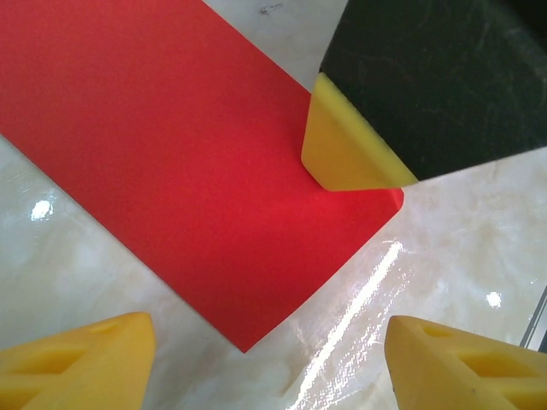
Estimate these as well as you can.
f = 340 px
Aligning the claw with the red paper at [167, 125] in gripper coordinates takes 0.05 m to the left and 0.04 m up.
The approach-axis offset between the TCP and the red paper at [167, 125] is 0.09 m.
